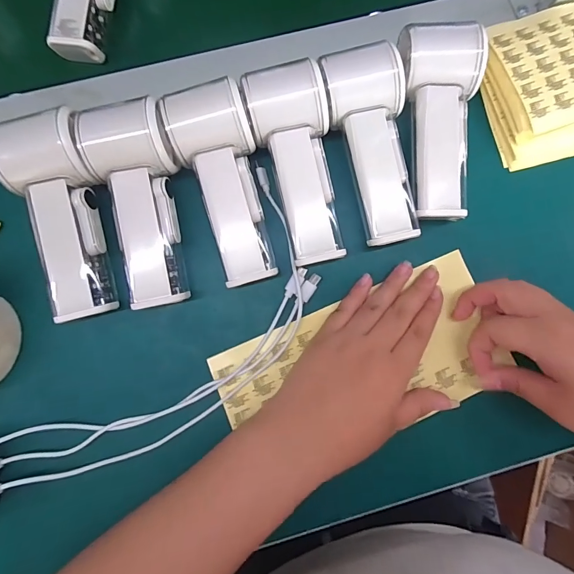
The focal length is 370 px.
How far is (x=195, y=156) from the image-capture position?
0.869 ft

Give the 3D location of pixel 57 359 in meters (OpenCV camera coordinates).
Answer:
(-0.174, 0.052, 0.302)

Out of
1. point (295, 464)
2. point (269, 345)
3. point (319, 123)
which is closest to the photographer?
point (295, 464)

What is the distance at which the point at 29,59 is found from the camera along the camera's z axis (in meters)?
0.389

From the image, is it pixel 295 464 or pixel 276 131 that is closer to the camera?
pixel 295 464

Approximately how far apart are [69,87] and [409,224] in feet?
1.014

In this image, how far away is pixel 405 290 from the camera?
0.278m

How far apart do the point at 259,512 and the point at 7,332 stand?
0.721 feet

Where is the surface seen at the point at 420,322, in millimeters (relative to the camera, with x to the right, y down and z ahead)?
(101, 25, 273)

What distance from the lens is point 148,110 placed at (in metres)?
0.245

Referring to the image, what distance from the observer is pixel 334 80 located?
0.245 meters

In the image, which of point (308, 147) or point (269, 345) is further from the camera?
point (269, 345)

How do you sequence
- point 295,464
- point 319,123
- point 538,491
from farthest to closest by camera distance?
1. point 538,491
2. point 319,123
3. point 295,464

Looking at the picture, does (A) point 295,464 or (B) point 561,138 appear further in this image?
(B) point 561,138

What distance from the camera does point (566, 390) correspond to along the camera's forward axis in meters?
0.223

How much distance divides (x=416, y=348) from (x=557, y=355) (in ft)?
0.280

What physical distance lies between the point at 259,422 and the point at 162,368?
96mm

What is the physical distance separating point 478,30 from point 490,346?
229mm

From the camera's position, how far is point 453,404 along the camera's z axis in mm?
275

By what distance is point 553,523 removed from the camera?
89.9 centimetres

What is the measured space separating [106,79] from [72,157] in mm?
118

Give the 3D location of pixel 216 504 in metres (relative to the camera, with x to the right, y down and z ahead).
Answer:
(-0.040, 0.124, 0.236)

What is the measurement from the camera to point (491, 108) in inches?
11.27
